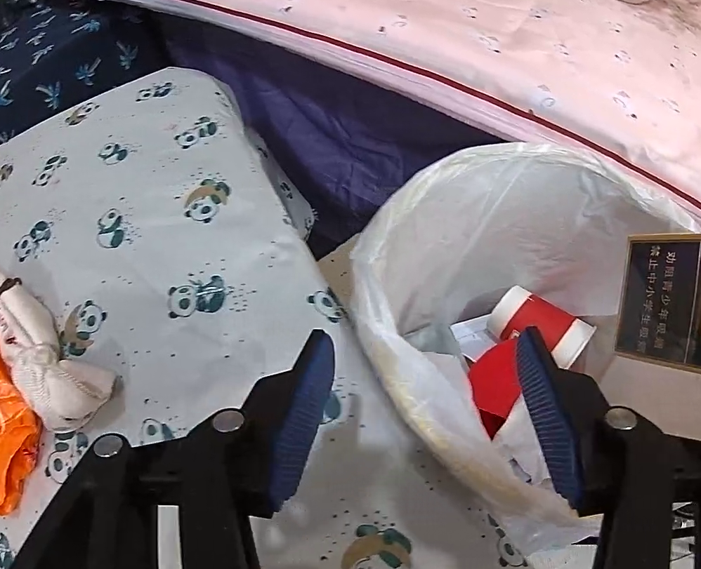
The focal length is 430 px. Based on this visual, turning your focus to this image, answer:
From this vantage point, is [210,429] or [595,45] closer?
[210,429]

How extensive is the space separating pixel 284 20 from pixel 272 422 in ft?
1.208

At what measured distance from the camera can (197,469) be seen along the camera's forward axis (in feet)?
0.232

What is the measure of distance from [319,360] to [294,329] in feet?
0.364

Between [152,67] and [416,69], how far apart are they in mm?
590

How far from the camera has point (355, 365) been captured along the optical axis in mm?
212

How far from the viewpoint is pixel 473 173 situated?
0.274m

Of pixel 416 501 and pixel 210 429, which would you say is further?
pixel 416 501

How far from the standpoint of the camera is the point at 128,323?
22.3 cm

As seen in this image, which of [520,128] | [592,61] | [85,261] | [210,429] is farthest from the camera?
[592,61]

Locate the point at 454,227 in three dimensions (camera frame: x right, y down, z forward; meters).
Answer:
(0.075, -0.041, 0.305)

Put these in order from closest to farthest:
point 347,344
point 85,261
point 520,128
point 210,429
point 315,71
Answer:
point 210,429, point 347,344, point 85,261, point 520,128, point 315,71

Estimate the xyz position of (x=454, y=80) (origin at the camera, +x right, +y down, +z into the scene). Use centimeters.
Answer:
(7.6, -15.3, 29.2)

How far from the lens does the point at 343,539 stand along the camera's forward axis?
6.59 inches

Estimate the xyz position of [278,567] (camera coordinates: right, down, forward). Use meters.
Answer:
(-0.037, 0.126, 0.161)

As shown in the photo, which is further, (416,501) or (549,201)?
(549,201)

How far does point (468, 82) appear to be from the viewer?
0.288 m

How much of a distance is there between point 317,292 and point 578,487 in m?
0.186

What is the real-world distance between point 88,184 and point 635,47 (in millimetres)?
548

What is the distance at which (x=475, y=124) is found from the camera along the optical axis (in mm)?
303

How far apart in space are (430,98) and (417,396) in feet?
0.752

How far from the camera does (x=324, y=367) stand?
0.118m

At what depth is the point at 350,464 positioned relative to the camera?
18.6 centimetres
